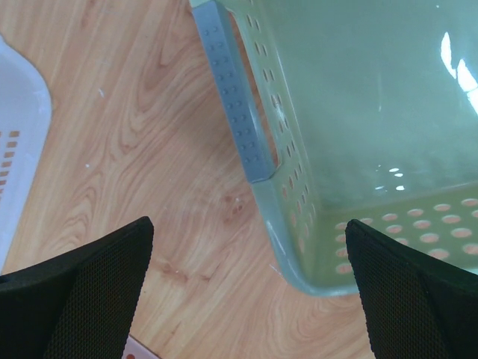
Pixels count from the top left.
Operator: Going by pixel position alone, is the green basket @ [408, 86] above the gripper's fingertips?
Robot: yes
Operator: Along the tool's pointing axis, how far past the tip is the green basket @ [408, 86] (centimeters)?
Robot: 9.2
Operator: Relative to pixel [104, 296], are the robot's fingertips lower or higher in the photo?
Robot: higher
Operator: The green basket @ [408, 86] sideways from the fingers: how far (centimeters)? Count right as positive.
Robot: 9.6
